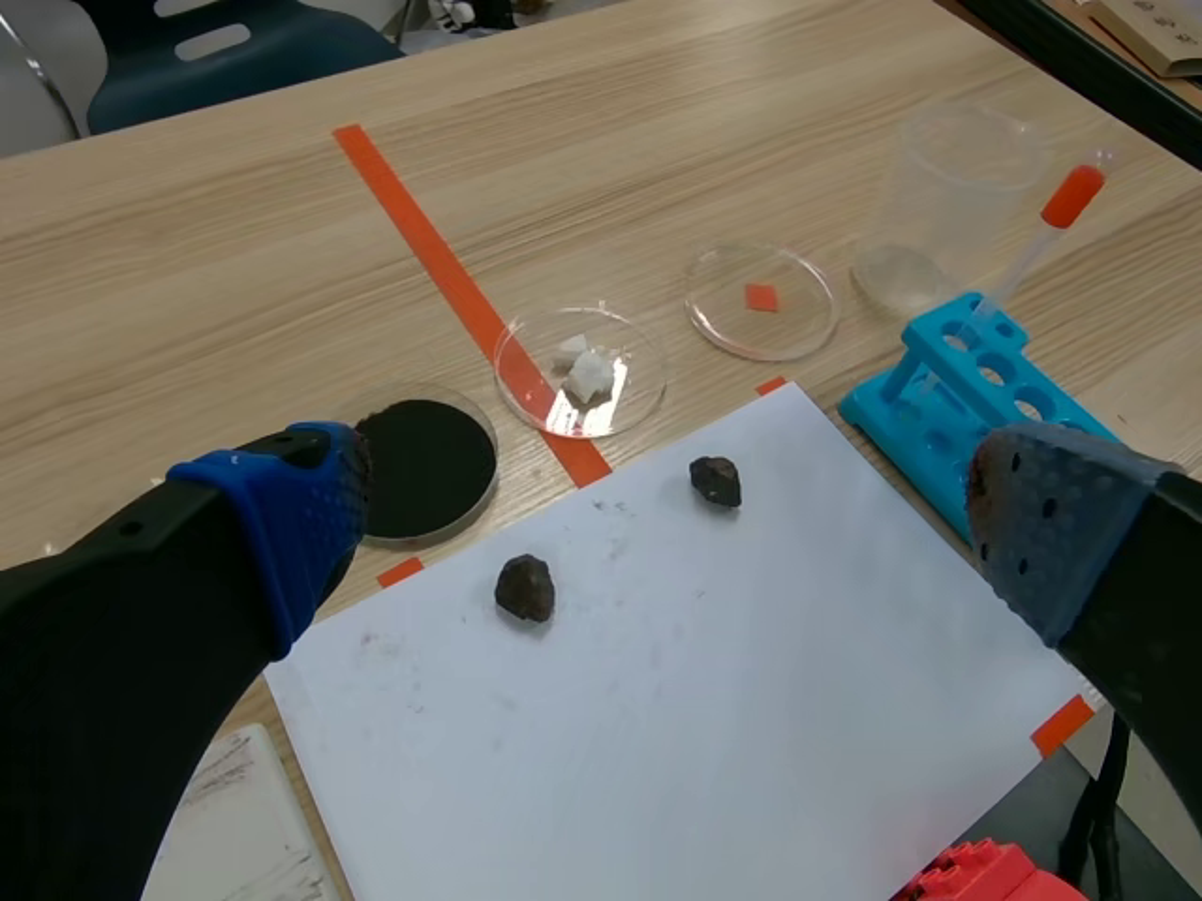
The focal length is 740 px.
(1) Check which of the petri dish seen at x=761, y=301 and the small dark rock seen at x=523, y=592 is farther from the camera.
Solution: petri dish
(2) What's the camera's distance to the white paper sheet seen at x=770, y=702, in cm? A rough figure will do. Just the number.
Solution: 31
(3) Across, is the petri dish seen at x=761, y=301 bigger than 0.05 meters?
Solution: Yes
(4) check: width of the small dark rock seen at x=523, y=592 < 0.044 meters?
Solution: Yes
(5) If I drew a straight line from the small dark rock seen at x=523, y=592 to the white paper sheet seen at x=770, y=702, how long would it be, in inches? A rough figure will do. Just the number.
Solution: 5
